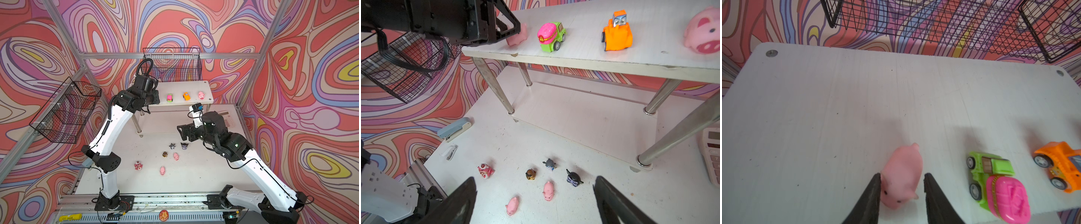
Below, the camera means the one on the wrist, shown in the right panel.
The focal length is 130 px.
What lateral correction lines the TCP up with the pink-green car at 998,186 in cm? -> right 7.5 cm
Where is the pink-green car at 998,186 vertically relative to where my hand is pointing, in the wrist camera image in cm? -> down 0.6 cm
